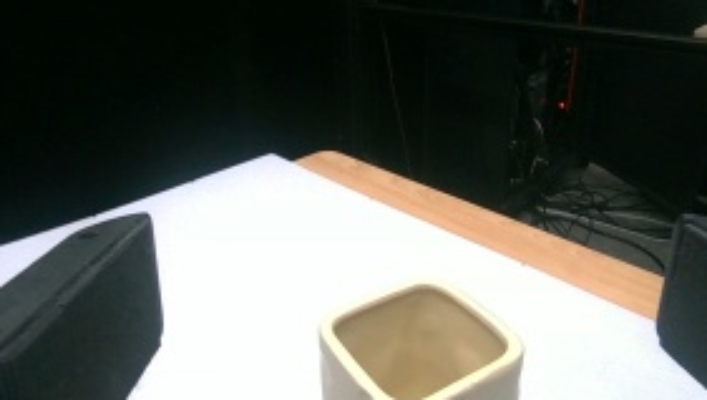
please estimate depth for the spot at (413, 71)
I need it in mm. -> 1774 mm.
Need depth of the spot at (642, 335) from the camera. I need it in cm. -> 41.8 cm from the camera.
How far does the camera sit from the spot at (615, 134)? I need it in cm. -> Approximately 199.4 cm.
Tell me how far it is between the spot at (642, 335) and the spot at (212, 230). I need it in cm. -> About 41.2 cm.
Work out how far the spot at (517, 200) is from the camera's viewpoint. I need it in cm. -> That's 197.3 cm.
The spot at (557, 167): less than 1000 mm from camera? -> no
